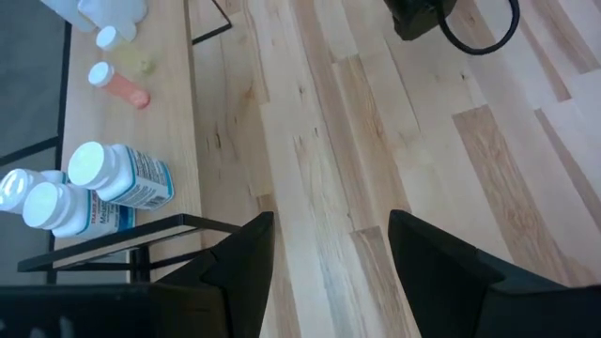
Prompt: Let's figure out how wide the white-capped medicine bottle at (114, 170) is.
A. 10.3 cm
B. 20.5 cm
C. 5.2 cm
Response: C

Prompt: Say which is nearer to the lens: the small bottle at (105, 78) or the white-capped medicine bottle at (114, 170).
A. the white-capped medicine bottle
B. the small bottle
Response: A

